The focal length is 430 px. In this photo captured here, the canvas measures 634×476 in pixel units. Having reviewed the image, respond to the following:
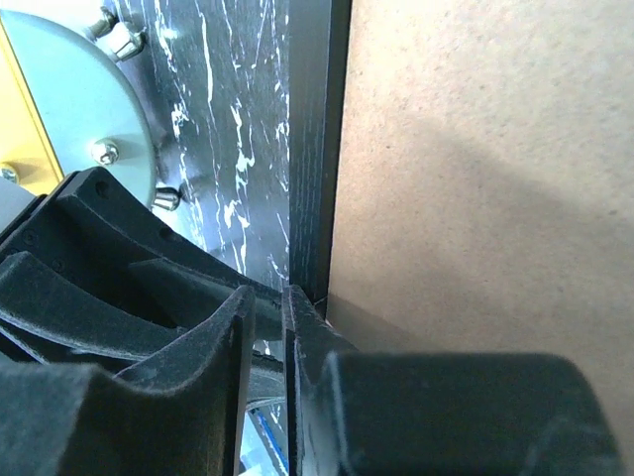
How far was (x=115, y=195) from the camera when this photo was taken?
0.568 ft

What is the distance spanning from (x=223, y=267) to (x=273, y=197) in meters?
0.045

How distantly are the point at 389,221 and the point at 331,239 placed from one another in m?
0.030

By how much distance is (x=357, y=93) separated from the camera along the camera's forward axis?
0.093 m

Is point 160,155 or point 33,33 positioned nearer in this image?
point 33,33

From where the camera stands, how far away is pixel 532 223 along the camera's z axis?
6.6 centimetres

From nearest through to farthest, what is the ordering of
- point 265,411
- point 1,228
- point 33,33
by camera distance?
point 1,228 → point 33,33 → point 265,411

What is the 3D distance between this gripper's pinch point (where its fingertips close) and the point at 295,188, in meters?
0.041

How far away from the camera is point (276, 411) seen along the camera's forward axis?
0.370 metres

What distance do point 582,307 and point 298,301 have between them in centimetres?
7.1

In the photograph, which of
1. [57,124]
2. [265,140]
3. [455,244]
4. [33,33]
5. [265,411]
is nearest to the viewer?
[455,244]

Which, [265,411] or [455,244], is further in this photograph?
[265,411]

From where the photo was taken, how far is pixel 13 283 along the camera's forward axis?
13.0 cm

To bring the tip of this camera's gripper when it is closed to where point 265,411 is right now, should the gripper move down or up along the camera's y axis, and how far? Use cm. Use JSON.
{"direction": "down", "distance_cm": 15.5}

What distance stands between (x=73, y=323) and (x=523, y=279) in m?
0.136

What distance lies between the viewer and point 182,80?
0.941ft

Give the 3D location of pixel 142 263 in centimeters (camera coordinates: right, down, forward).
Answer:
(-7.3, 1.1, 17.4)

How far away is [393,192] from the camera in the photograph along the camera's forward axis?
0.308ft

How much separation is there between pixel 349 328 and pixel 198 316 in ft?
0.248

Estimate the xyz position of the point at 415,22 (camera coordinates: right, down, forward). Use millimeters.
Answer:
(17, -36, 74)

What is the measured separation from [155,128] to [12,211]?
29.6 centimetres

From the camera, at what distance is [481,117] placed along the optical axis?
69 millimetres

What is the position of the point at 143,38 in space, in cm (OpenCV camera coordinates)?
(-14.4, -16.6, 34.7)

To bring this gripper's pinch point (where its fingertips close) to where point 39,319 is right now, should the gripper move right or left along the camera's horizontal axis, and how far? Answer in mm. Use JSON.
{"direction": "left", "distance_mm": 72}

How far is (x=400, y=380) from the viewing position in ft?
0.108

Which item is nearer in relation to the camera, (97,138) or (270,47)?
(270,47)

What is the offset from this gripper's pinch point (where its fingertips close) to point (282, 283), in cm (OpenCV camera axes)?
(-0.2, 0.6, 9.4)
